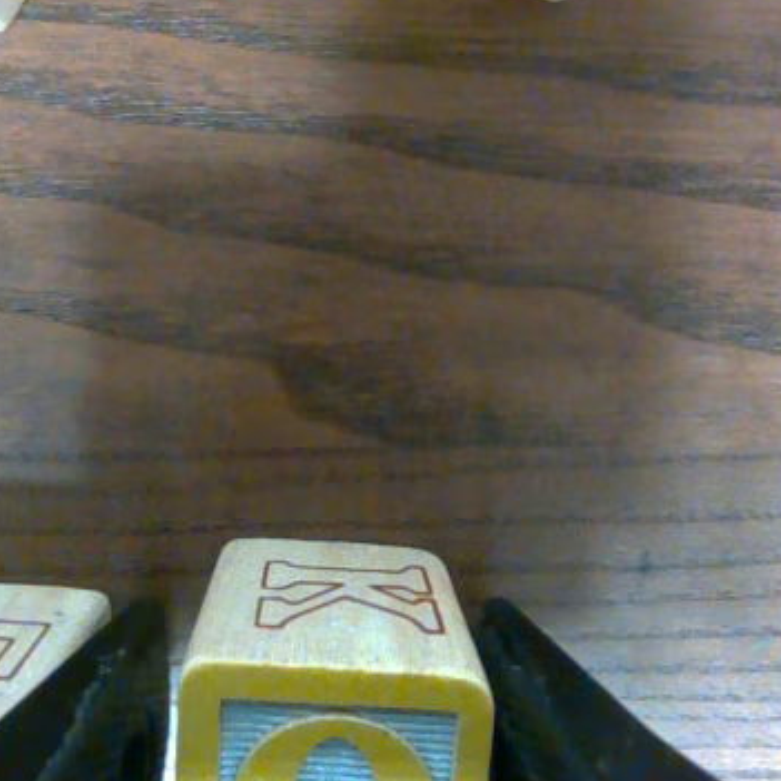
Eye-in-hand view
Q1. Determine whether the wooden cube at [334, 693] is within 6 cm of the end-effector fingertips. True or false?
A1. true

